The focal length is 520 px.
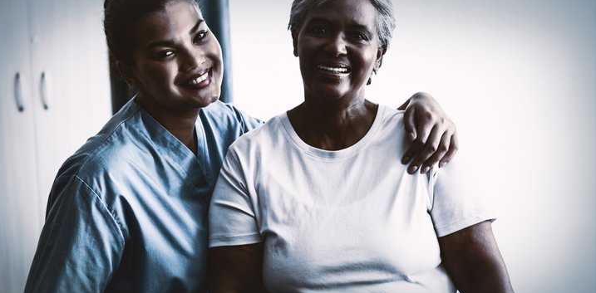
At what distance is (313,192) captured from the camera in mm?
1086

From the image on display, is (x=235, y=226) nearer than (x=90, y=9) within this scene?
Yes

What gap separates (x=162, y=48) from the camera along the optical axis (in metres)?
1.14

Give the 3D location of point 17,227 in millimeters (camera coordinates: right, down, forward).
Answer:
(-1337, 388, 2465)

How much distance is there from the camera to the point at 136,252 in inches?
44.3

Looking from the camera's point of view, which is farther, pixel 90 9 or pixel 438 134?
pixel 90 9

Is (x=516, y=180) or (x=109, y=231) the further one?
(x=516, y=180)

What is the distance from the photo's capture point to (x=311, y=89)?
1144 millimetres

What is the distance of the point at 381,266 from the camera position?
40.8 inches

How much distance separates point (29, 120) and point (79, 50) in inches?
15.6

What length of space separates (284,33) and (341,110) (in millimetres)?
929

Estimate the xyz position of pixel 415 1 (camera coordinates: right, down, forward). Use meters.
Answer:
(0.44, -0.54, 1.93)

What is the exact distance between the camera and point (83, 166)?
1.06 metres

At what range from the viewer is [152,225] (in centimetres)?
112

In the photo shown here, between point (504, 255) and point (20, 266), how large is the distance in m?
2.18

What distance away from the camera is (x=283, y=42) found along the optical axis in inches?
79.4

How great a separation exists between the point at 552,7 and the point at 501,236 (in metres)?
0.88

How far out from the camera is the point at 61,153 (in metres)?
2.39

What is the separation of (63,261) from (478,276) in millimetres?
828

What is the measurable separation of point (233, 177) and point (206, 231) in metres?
0.16

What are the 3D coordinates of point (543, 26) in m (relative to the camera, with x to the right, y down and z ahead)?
(0.89, -0.44, 1.89)
